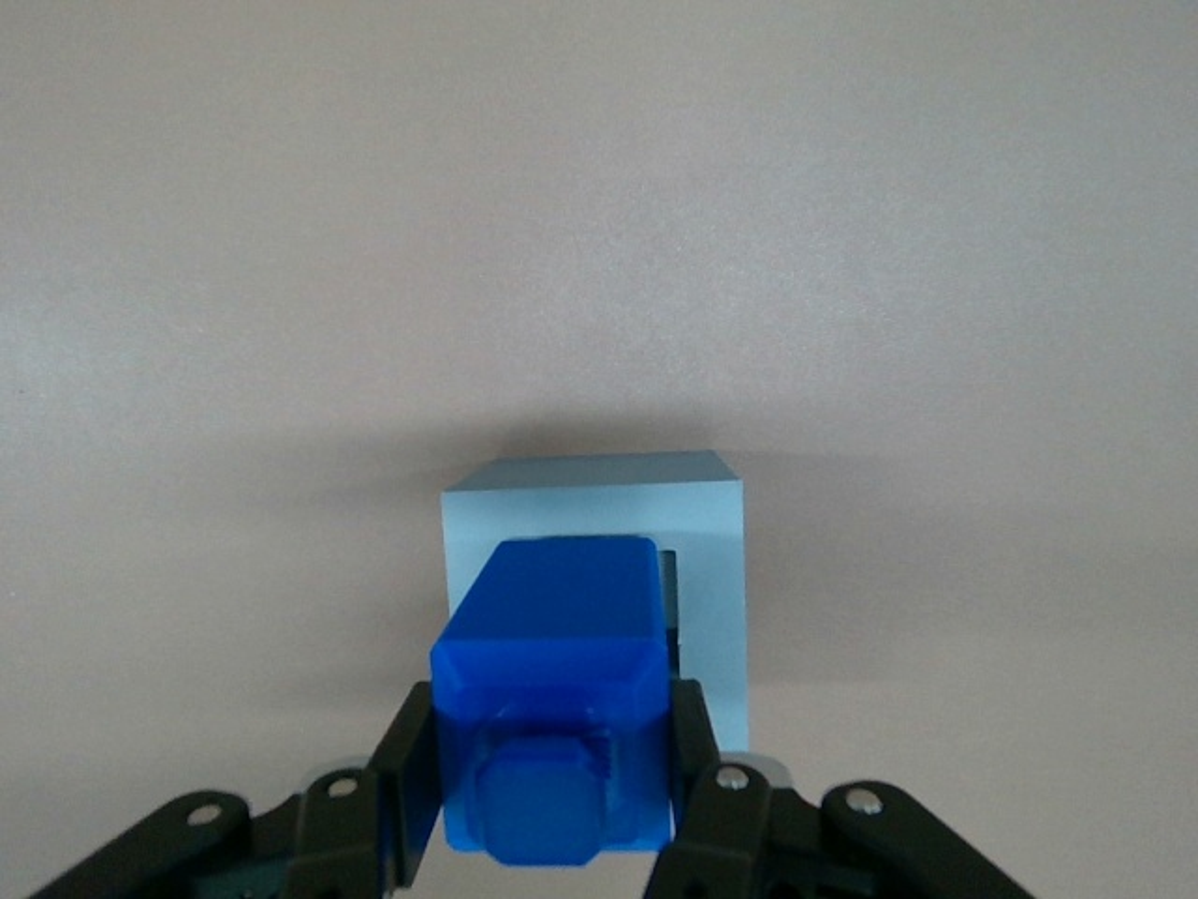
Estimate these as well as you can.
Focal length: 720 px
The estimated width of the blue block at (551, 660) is 4.4 cm.
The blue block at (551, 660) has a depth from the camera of 14.2 cm.
